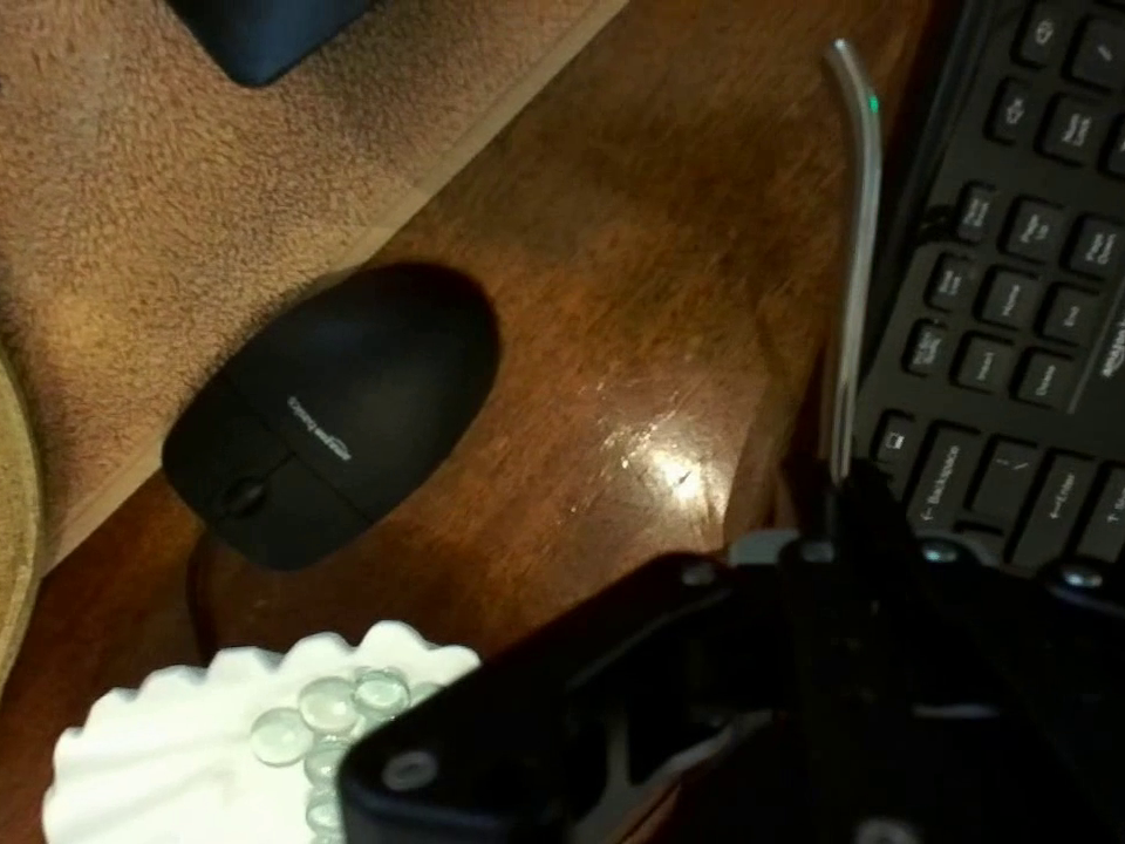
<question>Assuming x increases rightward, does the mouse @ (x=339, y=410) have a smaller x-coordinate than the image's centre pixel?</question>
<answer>Yes</answer>
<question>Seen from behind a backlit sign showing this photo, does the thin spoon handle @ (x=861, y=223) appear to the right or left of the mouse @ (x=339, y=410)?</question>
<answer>Left</answer>
